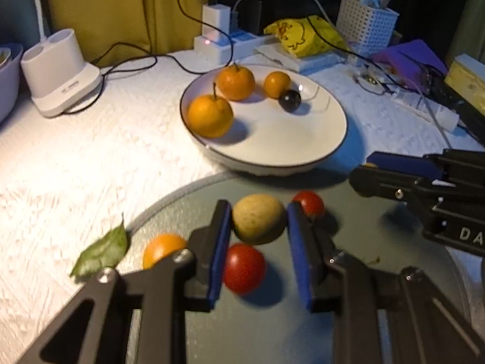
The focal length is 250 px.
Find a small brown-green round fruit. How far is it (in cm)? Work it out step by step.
Location: (258, 222)
Edge pixels: (233, 222), (286, 216)
Apparent span = √((286 − 233)² + (222 − 216)²) = 53 px
Physical span ≈ 2.5 cm
Distance = focal length × physical span / apparent span = 250 × 2.5 / 53 = 11.8 cm
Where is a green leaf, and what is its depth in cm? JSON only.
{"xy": [102, 253], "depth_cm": 14.8}
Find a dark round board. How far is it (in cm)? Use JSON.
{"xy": [259, 355], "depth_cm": 12.0}
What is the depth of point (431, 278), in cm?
16.3
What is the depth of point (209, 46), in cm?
37.6
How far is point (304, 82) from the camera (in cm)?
32.1
